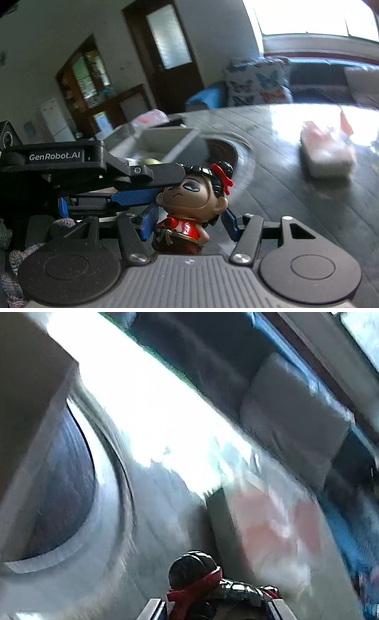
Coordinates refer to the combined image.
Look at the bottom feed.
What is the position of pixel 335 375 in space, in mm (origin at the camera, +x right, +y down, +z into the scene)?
(945, -604, 2681)

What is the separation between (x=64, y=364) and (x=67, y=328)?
0.216 metres

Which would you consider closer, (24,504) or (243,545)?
(24,504)

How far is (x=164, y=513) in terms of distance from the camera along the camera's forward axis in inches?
15.56

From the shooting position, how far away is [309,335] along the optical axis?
8.623ft

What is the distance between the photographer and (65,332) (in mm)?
469

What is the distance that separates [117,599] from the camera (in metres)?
0.282

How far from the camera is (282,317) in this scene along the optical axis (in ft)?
7.611

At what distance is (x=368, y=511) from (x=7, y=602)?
89.91 inches

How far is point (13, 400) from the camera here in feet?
1.015

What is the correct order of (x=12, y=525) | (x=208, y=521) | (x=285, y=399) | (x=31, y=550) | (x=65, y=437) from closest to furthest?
(x=12, y=525) → (x=31, y=550) → (x=65, y=437) → (x=208, y=521) → (x=285, y=399)

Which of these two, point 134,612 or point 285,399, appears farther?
point 285,399

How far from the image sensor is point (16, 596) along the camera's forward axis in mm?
225

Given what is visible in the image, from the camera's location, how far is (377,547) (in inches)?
80.06

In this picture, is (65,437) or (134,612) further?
(65,437)

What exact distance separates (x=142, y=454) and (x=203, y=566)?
0.899 feet

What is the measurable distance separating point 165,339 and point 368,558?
56.91 inches

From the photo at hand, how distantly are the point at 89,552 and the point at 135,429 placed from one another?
18.9 cm

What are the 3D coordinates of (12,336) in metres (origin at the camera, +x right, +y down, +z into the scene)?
(-0.128, -0.094, 0.283)

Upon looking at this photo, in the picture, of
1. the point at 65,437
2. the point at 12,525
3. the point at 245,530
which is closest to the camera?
the point at 12,525

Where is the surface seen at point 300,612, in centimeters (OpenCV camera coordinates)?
(12.8, 16.9, 47.0)

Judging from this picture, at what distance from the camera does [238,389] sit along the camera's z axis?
6.661 feet

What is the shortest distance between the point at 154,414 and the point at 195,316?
1.460 meters
